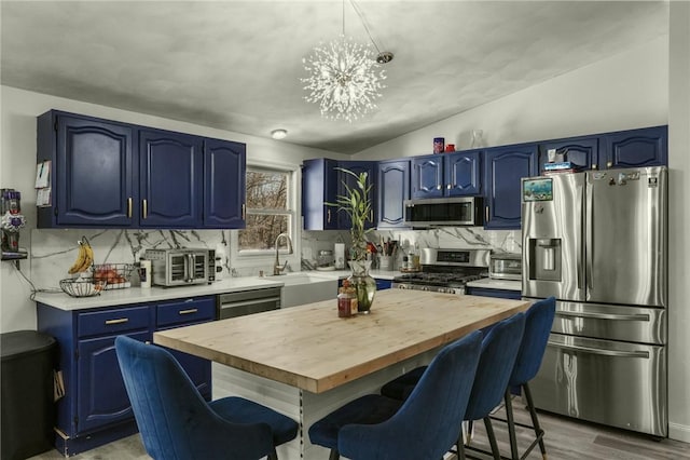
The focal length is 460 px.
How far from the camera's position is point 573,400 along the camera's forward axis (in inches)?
131

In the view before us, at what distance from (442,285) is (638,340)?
5.31 ft

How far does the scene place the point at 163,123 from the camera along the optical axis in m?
4.01

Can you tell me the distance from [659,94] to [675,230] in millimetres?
1420

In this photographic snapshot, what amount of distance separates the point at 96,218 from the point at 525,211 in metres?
3.23

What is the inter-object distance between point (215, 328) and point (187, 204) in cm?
201

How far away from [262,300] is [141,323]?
3.45 feet

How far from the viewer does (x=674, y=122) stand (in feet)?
10.3

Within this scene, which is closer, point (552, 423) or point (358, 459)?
point (358, 459)

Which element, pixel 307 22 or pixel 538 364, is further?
pixel 307 22

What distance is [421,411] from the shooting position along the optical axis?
4.66ft

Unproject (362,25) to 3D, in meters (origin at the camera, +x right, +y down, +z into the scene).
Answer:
(0.12, -1.39, 3.11)

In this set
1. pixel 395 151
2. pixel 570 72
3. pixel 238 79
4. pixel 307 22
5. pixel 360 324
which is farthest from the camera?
pixel 395 151

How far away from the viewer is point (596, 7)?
315 centimetres

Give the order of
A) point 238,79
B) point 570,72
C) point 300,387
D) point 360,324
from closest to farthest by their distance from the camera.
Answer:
point 300,387
point 360,324
point 238,79
point 570,72

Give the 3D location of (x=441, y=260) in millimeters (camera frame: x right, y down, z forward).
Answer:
(1058, 337, 5031)

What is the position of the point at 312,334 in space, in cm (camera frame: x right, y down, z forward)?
(-14, 44, 194)

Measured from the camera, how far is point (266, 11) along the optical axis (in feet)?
9.11

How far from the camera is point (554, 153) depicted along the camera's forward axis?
12.6 ft

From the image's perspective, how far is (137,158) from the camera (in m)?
3.49

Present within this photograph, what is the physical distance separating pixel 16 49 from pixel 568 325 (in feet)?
13.4

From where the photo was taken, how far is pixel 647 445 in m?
3.00

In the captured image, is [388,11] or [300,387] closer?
[300,387]
